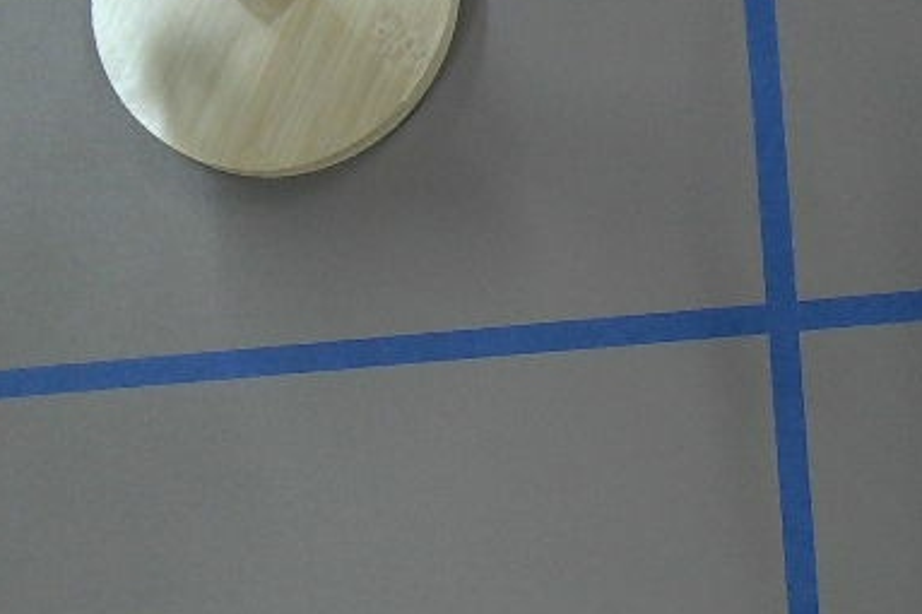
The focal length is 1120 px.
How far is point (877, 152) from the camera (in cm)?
36.9
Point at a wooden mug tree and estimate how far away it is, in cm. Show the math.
Pixel: (270, 20)
Endpoints: (95, 31), (451, 31)
Apparent size = 451 - 95 = 356 px
Real size ≈ 12.5 cm
Distance = focal length · real size / apparent size = 1120 · 12.5 / 356 = 39.3 cm
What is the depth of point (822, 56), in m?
0.371
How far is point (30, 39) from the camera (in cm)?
40.0
